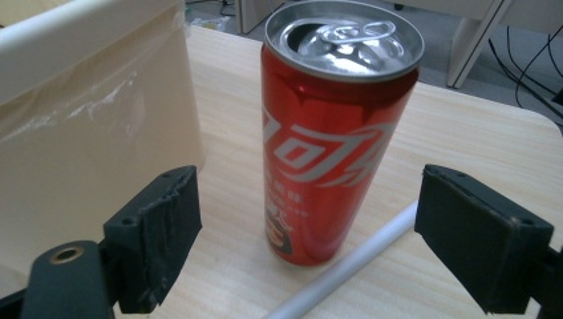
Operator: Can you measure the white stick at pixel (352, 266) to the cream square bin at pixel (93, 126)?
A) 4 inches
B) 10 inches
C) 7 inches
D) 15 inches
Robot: C
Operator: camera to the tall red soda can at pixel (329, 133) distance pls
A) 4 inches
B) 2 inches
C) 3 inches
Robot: A
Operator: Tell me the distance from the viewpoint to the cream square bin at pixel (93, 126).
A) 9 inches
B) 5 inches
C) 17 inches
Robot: B
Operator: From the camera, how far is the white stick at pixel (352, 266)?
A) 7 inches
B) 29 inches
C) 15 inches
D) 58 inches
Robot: A
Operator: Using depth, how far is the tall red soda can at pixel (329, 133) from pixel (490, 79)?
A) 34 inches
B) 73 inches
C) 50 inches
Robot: B
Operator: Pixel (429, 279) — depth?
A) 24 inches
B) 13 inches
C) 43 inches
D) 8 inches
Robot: D
